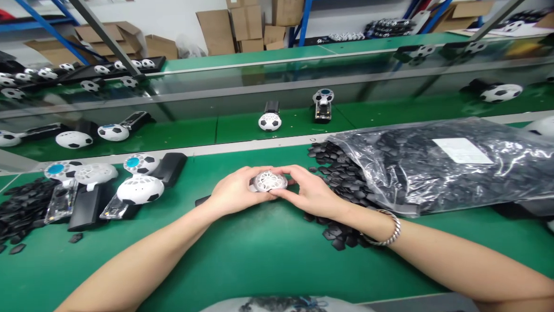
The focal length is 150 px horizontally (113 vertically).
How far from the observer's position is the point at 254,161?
356 mm

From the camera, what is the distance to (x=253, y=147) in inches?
15.43

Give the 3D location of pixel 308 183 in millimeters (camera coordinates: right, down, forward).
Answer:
(45, 54, 228)

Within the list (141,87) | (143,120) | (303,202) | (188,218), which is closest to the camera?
(188,218)

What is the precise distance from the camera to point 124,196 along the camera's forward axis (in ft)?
0.663

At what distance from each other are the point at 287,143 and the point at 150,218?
0.372 meters

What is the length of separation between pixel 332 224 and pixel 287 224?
74 millimetres

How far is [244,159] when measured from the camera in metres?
0.361

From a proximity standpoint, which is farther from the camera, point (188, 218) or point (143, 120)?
point (143, 120)

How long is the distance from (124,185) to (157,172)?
0.292ft

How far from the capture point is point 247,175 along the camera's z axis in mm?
238

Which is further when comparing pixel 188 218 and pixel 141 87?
pixel 141 87

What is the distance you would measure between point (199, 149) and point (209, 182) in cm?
14.0

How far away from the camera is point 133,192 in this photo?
0.204 metres

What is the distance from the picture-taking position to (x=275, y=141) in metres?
0.413

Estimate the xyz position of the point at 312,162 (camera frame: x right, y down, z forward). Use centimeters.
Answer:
(8.2, 2.1, 36.0)

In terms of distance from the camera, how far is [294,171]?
0.240 meters

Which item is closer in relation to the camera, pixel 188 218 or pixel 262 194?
pixel 188 218

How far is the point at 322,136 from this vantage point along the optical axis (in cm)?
40.6

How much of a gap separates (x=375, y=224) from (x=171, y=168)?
1.241 ft

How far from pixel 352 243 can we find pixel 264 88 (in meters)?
1.897

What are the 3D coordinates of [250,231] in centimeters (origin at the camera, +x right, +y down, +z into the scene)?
(-4.7, 17.4, 24.9)

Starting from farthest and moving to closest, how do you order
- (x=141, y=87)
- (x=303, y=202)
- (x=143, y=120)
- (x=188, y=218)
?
(x=141, y=87) → (x=143, y=120) → (x=303, y=202) → (x=188, y=218)
